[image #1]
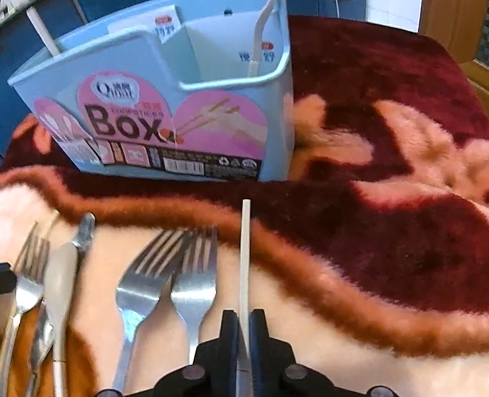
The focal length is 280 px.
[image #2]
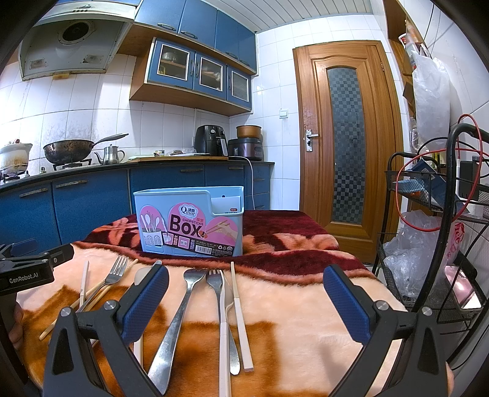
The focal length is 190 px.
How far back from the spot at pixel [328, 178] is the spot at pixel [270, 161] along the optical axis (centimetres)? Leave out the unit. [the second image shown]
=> 35.6
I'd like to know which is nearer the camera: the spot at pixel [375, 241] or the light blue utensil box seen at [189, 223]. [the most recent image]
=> light blue utensil box seen at [189, 223]
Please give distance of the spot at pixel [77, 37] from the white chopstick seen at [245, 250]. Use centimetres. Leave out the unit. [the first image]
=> 20.8
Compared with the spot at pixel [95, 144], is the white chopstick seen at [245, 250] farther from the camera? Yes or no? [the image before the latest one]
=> no
